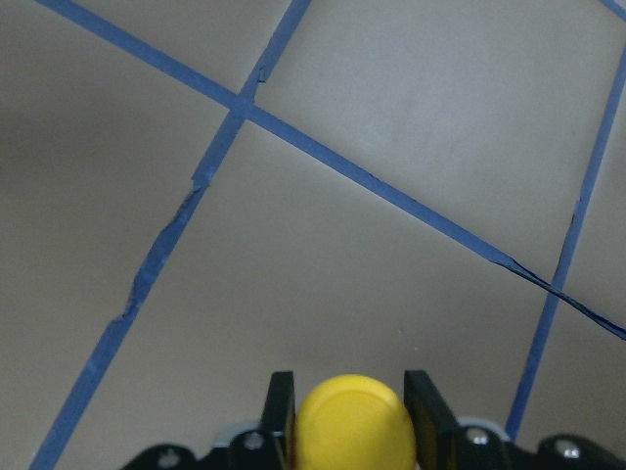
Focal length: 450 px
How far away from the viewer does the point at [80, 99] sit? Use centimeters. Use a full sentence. The point at [80, 99] appears at a camera distance of 23.3 cm.
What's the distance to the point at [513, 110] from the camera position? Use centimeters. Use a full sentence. Measured from the camera, the point at [513, 110] is 31.6 cm away.
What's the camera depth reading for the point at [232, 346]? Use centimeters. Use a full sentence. The estimated depth of the point at [232, 346] from the camera is 24.2 cm.
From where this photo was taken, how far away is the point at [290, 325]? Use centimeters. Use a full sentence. Measured from the camera, the point at [290, 325] is 25.2 cm away.
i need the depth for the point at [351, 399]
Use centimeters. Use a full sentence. The range from the camera to the point at [351, 399] is 14.7 cm.
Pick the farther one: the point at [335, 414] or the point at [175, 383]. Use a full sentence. Between the point at [335, 414] and the point at [175, 383], the greater distance from the camera belongs to the point at [175, 383].
